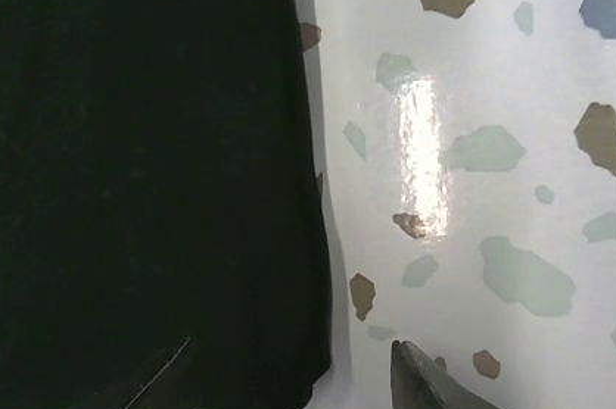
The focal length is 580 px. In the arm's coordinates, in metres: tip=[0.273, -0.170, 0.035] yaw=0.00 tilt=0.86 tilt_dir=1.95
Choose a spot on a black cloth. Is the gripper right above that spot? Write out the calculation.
Black cloth: at (80, 172)
Where the gripper would land: (330, 336)
Error right in the picture ≈ -0.089 m
Error up in the picture ≈ 0.050 m
Picture right, in the arm's axes = (cos(yaw), sin(yaw)) = (cos(0.00), sin(0.00)) = (1.000, 0.000)
Picture up, in the arm's axes = (-sin(yaw), cos(yaw)) = (0.000, 1.000)
Move = error right * picture right + error up * picture up = -0.089 * (1.000, 0.000) + 0.050 * (0.000, 1.000) = (-0.089, 0.050) m
Target = tip + move = (0.273, -0.170) + (-0.089, 0.050) = (0.184, -0.120) m
Length of the move = sqrt((-0.089)^2 + 0.050^2) = 0.102 m
Lined up (within 0.02 m)? 0.102 >= 0.02, so no
